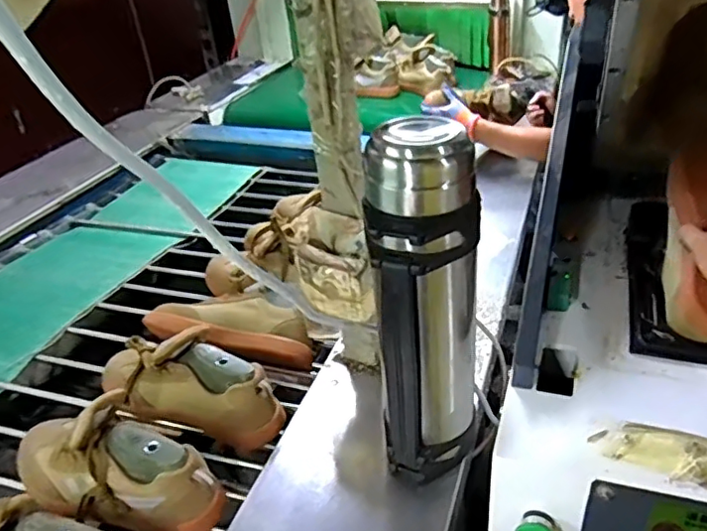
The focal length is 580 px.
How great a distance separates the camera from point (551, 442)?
1.717 ft

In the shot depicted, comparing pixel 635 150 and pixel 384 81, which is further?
pixel 384 81

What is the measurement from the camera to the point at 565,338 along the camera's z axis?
0.647 m

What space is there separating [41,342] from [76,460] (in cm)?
39.6

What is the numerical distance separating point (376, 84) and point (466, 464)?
59.68 inches

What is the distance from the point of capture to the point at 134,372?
0.833 m

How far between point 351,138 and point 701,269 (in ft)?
1.332

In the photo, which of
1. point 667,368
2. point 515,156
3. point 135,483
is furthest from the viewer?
point 515,156

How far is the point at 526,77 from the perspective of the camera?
6.186ft

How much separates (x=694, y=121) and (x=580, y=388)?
19.08 inches

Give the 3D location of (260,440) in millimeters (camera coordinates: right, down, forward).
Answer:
(-121, 233, 787)

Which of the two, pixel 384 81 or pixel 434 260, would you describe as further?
pixel 384 81

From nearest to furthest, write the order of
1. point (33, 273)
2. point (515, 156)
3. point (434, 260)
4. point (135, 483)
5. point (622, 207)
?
point (434, 260) < point (135, 483) < point (622, 207) < point (33, 273) < point (515, 156)

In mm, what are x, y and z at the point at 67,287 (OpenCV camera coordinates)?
(-520, 43, 1150)

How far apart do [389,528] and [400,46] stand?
1855 millimetres

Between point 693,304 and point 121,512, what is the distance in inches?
26.41

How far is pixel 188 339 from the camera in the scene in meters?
0.805

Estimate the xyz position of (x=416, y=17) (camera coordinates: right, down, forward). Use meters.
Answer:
(0.230, -0.866, 2.073)

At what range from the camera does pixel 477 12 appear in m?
1.946

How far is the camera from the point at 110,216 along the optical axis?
144.0 cm

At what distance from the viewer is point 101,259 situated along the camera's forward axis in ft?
4.051

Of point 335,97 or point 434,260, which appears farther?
point 335,97

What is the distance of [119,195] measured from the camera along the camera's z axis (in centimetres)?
153.6
